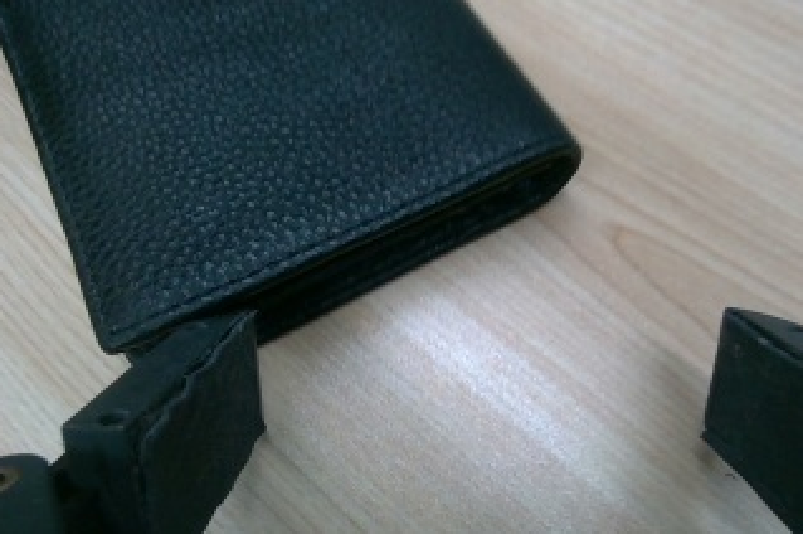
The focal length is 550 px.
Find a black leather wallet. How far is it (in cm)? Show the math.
Pixel: (288, 139)
Edges: (46, 173), (572, 173)
Span in pixels = 572 - 46 = 526 px
Actual span ≈ 10.4 cm
Depth = focal length × actual span / span in pixels = 550 × 10.4 / 526 = 10.9 cm
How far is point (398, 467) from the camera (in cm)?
9.9
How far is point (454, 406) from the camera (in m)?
0.103
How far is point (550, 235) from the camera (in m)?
0.116
